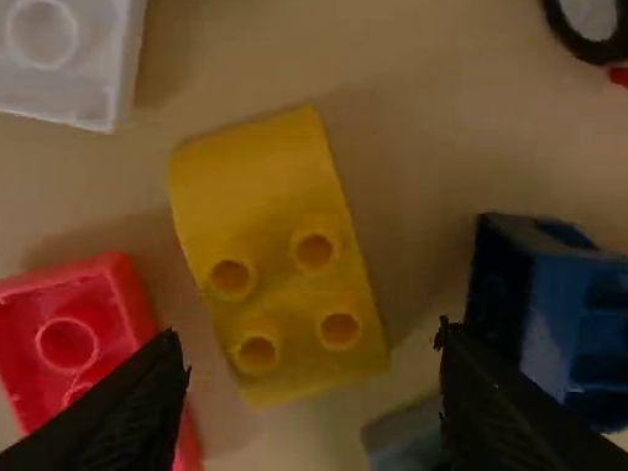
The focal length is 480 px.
Lining the jaws up with the white block at x=17, y=19 requires a translation of 5.5 centimeters left and 6.0 centimeters up.
To point right at the yellow block at x=277, y=250, I need to shift 0.7 centimeters left and 1.9 centimeters up.
Measured along the approach axis, the fingertips are short of the yellow block at x=277, y=250 by 0.9 centimeters.
